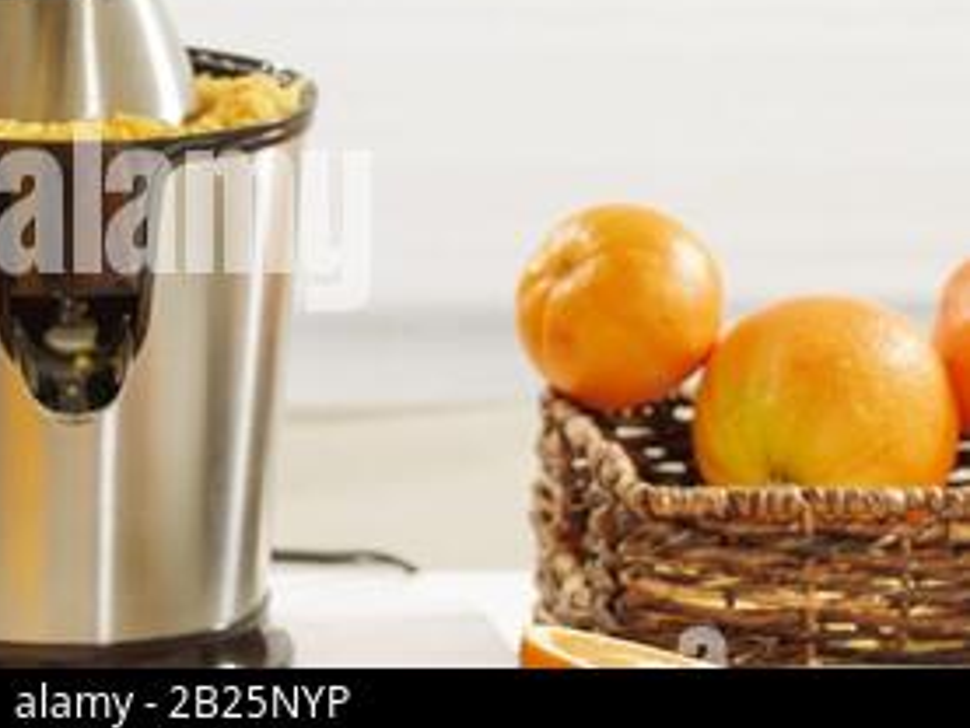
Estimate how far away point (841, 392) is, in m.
1.611
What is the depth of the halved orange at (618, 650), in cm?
149.2
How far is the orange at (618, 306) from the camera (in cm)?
167.5
